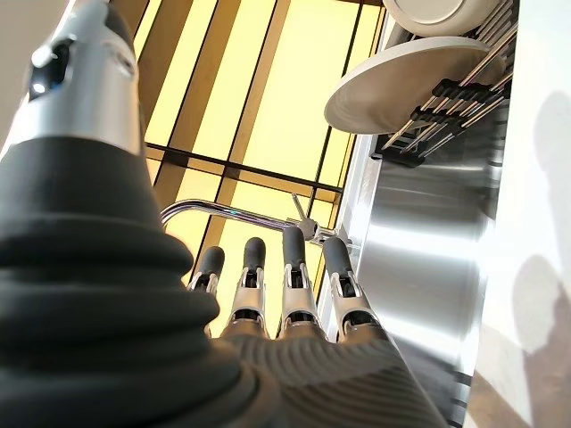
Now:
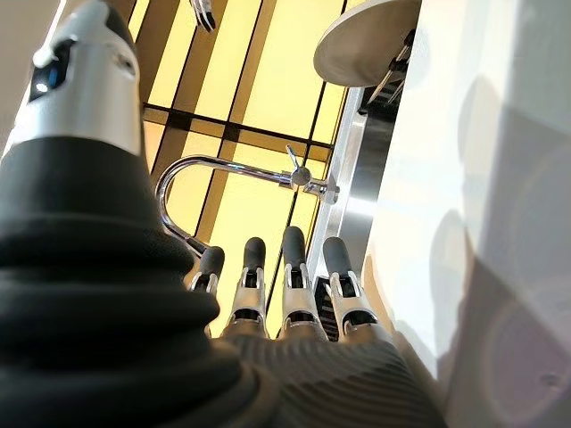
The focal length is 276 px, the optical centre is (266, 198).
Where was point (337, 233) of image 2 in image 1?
hidden
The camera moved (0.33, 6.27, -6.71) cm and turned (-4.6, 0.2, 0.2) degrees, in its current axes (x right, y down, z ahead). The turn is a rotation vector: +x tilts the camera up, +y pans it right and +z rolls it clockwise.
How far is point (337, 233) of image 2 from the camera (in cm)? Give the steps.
Same point in image 1: hidden, so can't triangulate
Depth by eye ≈ 60.5 cm
